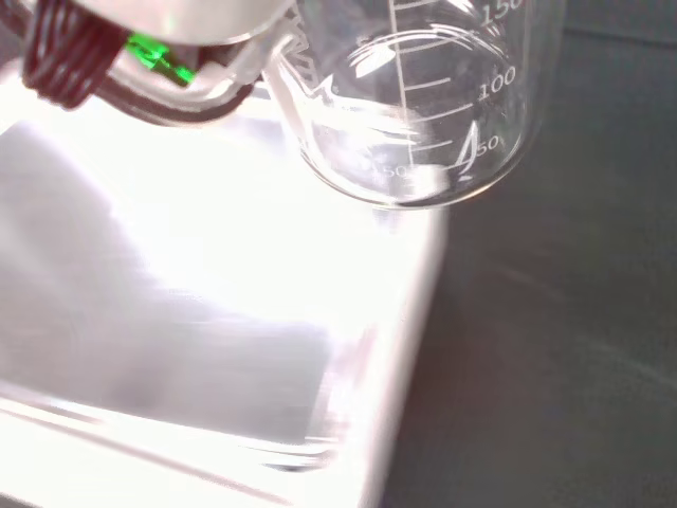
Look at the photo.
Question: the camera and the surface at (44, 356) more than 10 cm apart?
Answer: yes

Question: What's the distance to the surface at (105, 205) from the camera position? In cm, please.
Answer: The surface at (105, 205) sits about 34.4 cm away.

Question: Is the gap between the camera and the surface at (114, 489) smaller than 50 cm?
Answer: yes

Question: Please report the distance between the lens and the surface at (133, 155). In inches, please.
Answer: Its depth is about 14.5 in.

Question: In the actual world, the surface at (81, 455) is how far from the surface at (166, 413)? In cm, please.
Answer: ~3.5 cm

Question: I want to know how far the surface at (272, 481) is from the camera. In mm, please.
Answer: Its depth is about 249 mm.

